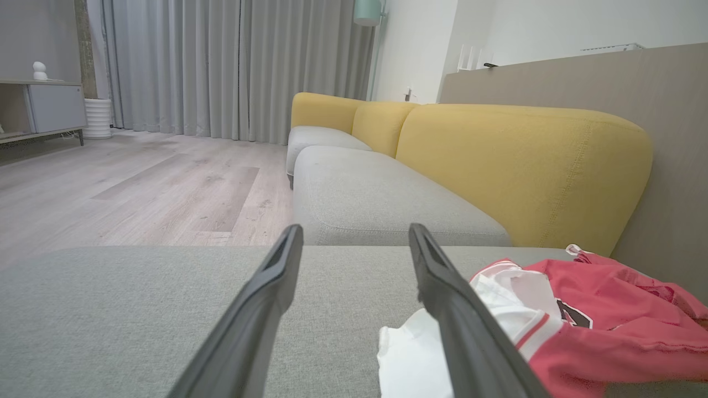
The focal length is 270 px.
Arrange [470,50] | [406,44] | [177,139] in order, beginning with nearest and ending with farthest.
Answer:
[470,50]
[406,44]
[177,139]

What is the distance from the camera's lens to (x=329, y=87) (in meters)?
3.36

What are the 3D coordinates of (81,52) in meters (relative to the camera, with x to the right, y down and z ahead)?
(-2.370, -1.383, 2.185)

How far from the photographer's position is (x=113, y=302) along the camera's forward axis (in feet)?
0.84

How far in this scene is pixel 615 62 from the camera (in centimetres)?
81.2

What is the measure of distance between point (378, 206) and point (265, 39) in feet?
10.56

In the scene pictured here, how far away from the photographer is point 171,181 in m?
1.65

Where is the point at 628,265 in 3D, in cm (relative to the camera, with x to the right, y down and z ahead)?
(79.1, 15.5, 74.7)

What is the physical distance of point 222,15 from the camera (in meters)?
2.85

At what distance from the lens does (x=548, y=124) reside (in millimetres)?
720

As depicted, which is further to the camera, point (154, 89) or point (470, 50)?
point (154, 89)

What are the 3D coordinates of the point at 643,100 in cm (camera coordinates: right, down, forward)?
(84.1, -32.5, 74.0)

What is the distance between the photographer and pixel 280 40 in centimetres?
305.7

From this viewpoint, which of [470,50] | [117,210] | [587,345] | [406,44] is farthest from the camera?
[406,44]

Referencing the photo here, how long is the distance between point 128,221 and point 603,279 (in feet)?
4.92

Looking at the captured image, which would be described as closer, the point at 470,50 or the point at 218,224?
the point at 218,224

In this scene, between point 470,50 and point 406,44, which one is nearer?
point 470,50

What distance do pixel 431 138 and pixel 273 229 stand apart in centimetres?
85.8

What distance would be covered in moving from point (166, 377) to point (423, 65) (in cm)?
229.2

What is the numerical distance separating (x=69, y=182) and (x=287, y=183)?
1207 millimetres

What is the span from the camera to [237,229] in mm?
1206

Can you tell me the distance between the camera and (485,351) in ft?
0.20
